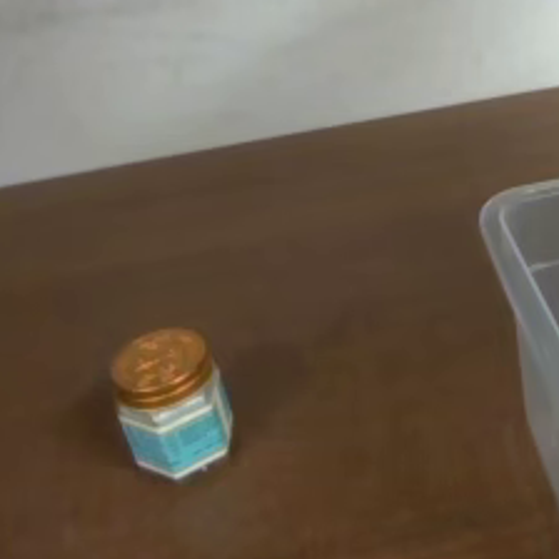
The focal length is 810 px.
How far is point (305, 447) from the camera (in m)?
0.339
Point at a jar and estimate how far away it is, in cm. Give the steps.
Pixel: (175, 415)
Edges: (149, 336), (195, 473)
Size in pixels = sqrt((195 - 149)^2 + (473 - 336)^2) = 145 px
Actual size ≈ 5.9 cm
Distance from the camera = focal length * actual size / size in pixels = 810 * 5.9 / 145 = 33.0 cm
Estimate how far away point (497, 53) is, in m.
0.613
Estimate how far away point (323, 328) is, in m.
0.409
